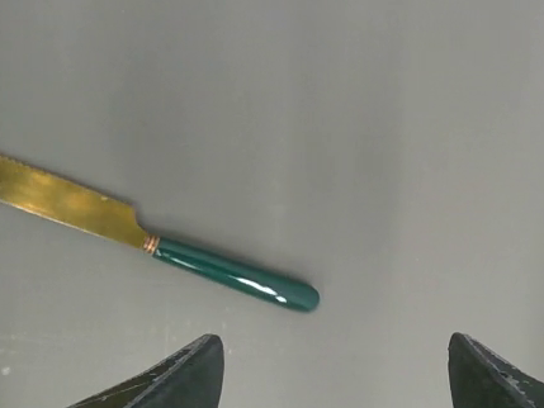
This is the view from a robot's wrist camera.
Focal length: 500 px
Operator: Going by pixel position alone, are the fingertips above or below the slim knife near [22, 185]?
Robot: Below
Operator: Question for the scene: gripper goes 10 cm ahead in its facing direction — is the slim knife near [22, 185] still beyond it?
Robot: No
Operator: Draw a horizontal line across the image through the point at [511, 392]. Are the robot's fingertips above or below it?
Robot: Above
